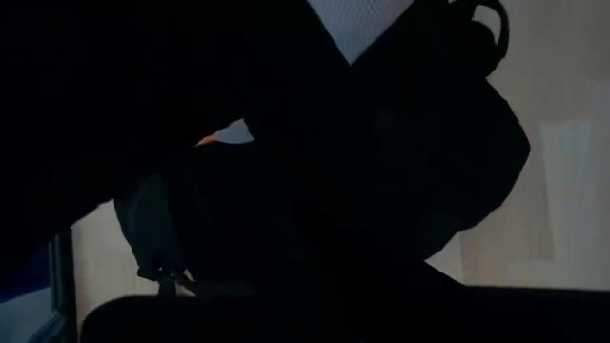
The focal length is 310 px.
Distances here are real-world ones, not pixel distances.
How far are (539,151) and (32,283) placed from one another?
0.657 metres

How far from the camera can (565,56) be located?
1.018ft

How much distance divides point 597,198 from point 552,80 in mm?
126

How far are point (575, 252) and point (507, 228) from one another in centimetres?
6.4

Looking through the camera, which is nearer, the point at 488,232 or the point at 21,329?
the point at 488,232

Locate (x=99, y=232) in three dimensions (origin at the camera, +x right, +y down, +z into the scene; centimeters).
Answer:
(-29.4, 8.1, 43.3)

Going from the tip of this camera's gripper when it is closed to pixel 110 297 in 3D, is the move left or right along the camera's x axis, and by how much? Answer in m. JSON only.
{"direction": "left", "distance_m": 0.286}

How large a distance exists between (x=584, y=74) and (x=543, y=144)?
0.078 m

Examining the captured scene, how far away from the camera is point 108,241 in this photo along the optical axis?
16.89 inches

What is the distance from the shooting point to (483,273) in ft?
1.058

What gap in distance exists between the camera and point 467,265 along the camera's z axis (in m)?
0.326

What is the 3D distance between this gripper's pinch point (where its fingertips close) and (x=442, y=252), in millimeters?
270

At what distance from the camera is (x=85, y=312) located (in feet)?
1.426

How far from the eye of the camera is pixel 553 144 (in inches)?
12.25

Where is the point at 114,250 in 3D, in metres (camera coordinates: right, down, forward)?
(-0.268, 0.105, 0.426)

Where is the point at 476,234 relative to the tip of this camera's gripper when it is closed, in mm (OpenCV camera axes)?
(169, 44, 216)

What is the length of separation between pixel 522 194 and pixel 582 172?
58 mm

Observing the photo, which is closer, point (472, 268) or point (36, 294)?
point (472, 268)

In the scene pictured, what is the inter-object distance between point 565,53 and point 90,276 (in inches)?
25.35

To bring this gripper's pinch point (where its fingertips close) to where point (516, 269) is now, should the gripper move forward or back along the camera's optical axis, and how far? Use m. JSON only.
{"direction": "forward", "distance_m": 0.206}

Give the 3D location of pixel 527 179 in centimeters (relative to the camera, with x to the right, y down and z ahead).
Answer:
(22.7, 0.5, 31.6)

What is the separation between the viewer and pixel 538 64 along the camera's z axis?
31.5 cm

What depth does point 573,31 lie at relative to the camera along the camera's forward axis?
1.014ft

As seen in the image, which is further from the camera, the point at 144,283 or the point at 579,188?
the point at 144,283

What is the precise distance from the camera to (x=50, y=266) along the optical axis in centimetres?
43.0
